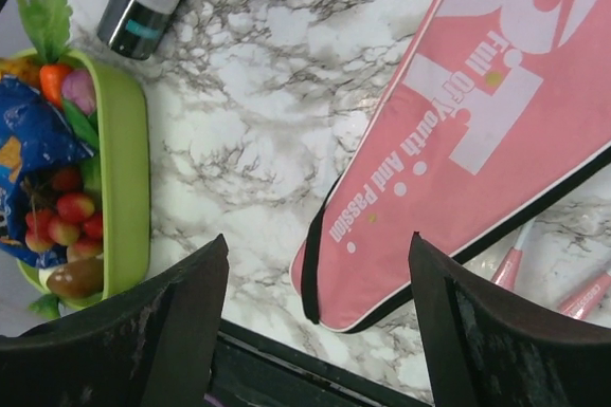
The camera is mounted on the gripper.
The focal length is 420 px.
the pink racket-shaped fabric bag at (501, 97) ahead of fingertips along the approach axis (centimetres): 17
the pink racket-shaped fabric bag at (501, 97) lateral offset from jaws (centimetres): right 13
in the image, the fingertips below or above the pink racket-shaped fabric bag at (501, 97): below
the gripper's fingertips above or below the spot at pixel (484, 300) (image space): above
